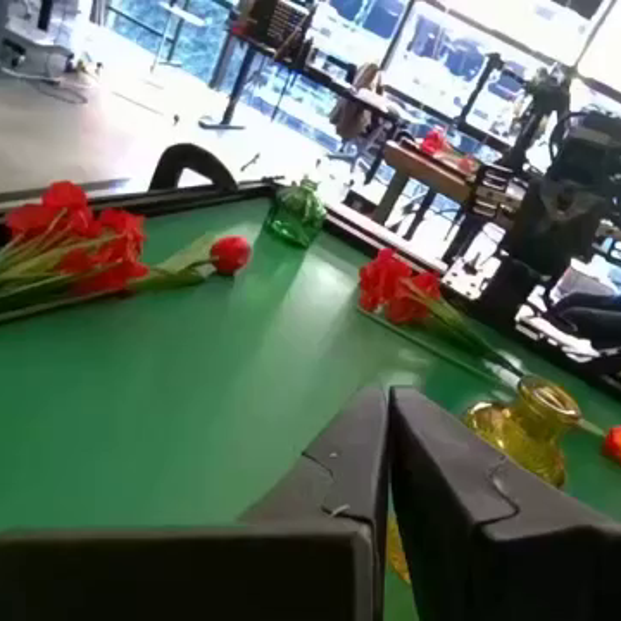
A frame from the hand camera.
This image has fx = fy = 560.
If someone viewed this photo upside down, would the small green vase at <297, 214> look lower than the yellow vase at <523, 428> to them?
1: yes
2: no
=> 1
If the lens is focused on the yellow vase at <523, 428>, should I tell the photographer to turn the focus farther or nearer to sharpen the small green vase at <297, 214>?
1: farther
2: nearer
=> 1
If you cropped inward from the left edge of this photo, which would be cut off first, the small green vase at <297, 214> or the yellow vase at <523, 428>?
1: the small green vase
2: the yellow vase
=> 1
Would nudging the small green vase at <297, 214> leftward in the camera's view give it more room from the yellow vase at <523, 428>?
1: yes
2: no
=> 1
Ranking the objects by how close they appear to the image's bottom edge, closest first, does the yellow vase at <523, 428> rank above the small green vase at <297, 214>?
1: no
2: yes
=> 2
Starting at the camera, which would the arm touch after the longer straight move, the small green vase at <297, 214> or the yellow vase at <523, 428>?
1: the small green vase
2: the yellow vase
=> 1
